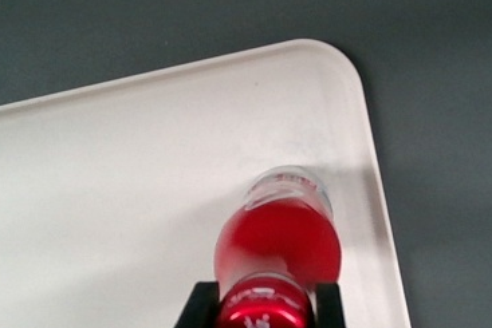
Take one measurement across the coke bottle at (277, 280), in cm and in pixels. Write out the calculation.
Actual span ≈ 3.4 cm
Opposite edges: (218, 279), (318, 282)
Span in the image = √((318 − 218)² + (282 − 279)²) = 100 px
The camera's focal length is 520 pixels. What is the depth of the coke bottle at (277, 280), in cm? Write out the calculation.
Depth = focal length × actual span / span in the image = 520 × 3.4 / 100 = 17.7 cm
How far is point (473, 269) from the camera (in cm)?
31.5
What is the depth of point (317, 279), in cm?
18.1
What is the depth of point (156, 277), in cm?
32.0
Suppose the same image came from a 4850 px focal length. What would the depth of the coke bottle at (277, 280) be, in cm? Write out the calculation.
Depth = focal length × actual span / span in the image = 4850 × 3.4 / 100 = 164.9 cm
